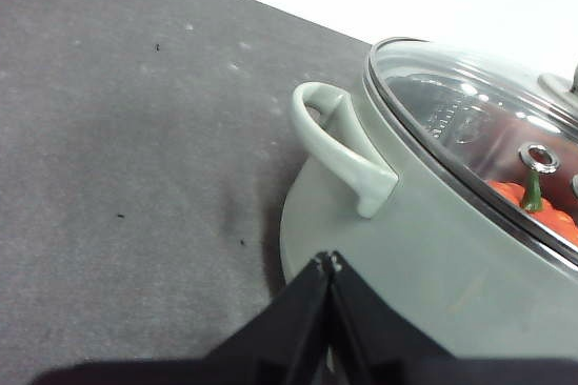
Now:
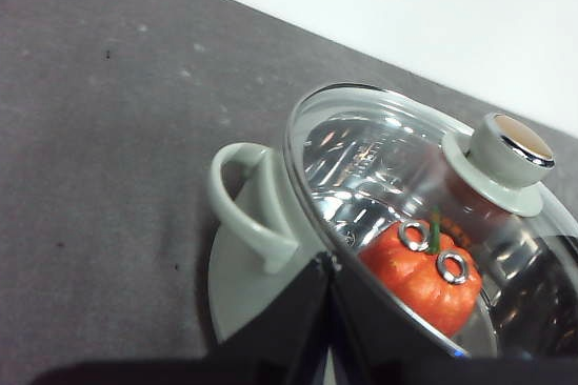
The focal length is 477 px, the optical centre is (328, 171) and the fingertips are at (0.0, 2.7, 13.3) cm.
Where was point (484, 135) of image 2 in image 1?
out of view
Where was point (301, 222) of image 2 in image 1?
[399, 151]
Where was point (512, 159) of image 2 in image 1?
out of view
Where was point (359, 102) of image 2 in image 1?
[430, 64]
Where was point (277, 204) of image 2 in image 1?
[366, 138]
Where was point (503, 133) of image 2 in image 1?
out of view
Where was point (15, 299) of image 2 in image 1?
[75, 266]
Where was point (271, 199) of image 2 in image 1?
[359, 132]
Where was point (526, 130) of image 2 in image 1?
out of view
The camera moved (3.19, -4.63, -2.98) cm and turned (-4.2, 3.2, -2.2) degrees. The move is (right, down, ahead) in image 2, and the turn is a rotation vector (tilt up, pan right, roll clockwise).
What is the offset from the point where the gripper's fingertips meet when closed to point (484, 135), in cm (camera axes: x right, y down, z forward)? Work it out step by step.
In image 1: out of view, so can't triangulate
Depth by eye ≈ 26.9 cm
Right of the camera = (x − centre x) × depth ÷ focal length = (484 − 328) × 26.9 ÷ 477 = 8.8 cm
Down from the camera = (y − centre y) × depth ÷ focal length = (135 − 171) × 26.9 ÷ 477 = -2.0 cm
From the fingertips = (right, down, depth) − fingertips = (8.8, -2.0, 26.9) − (0.0, 2.7, 13.3) = (8.8, -4.7, 13.6) cm
Between the fingers? no
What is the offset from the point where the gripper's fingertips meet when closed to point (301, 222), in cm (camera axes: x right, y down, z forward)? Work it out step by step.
In image 1: (399, 151)
Lens distortion: small
Corrected for the turn = (399, 151) rotated by (4.2, -3.2, 2.2) degrees = (374, 118)
Shift in y = 118 − 222 = -104 px
Pixels from centre = 118 − 171 = -53 px
Depth = (focal length × move down − pixels from centre × move ahead) ÷ shift = (477 × (-4.63) − (-53) × (-2.98)) ÷ (-104) = (-2208.51 − 157.94) ÷ (-104) = -2366.45 ÷ (-104) = 22.8 cm
Right of the camera = (x − centre x) × depth ÷ focal length = (301 − 328) × 22.8 ÷ 477 = -1.3 cm
Down from the camera = (y − centre y) × depth ÷ focal length = (222 − 171) × 22.8 ÷ 477 = 2.4 cm
From the fingertips = (right, down, depth) − fingertips = (-1.3, 2.4, 22.8) − (0.0, 2.7, 13.3) = (-1.3, -0.3, 9.5) cm
Between the fingers? no
